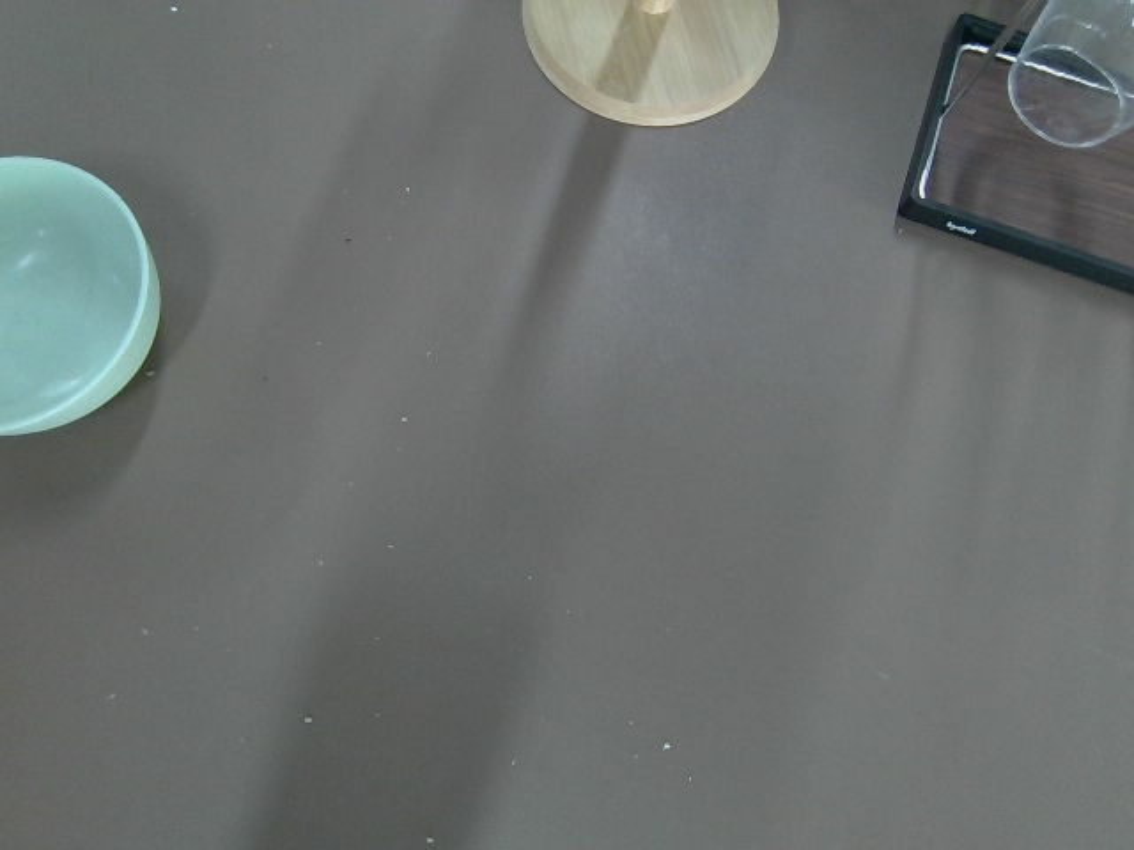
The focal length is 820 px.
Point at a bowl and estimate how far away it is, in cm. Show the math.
Pixel: (80, 300)
Edges: (79, 170), (79, 417)
Apparent size = 417 - 170 = 247 px
True size ≈ 11.9 cm
Depth = focal length * true size / apparent size = 820 * 11.9 / 247 = 39.5 cm
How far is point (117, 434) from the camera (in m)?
0.413
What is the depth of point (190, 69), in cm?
46.9
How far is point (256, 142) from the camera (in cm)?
45.9
